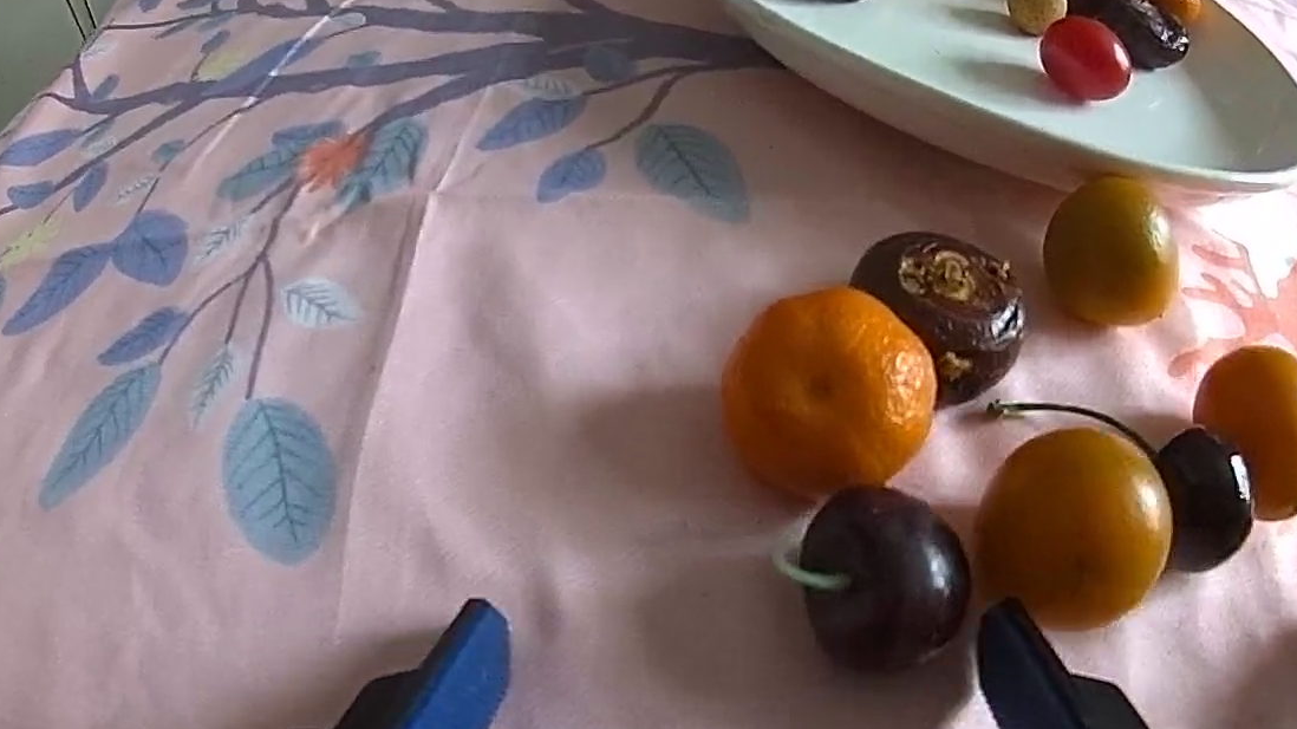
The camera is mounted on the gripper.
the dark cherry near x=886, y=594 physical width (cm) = 2.7
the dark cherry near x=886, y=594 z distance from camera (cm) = 10.7
